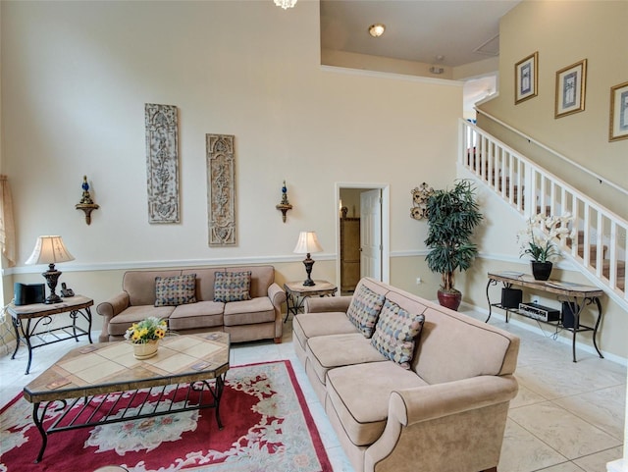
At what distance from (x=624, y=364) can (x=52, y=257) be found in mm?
6050

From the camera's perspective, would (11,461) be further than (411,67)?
No

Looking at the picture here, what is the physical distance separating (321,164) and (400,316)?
3040 mm

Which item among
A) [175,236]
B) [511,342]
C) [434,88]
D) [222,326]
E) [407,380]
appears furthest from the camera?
[434,88]

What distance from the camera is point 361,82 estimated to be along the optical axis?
4.78m

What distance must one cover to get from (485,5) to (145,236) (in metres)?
6.62

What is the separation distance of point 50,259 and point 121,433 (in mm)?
2134

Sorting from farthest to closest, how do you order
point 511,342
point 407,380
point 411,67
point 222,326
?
point 411,67 → point 222,326 → point 407,380 → point 511,342

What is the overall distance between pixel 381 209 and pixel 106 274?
4.24 m

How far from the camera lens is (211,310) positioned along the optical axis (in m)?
3.43

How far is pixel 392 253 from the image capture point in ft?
16.4

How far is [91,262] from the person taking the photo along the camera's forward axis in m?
3.89

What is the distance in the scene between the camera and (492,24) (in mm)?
5453

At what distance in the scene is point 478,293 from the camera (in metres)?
4.86

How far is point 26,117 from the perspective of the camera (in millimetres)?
3711

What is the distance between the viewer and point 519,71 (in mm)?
4973

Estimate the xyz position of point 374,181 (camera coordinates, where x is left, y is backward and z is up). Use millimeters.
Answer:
(-1013, -4902, 922)

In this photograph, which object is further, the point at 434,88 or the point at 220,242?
the point at 434,88

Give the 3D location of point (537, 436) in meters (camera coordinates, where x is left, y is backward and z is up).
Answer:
(-1.53, -2.00, -1.37)

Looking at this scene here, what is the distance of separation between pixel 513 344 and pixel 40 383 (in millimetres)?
2858

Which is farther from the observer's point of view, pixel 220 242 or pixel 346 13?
pixel 346 13

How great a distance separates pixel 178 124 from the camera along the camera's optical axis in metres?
4.09

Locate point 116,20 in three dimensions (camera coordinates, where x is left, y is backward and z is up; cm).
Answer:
(266, -393, 290)
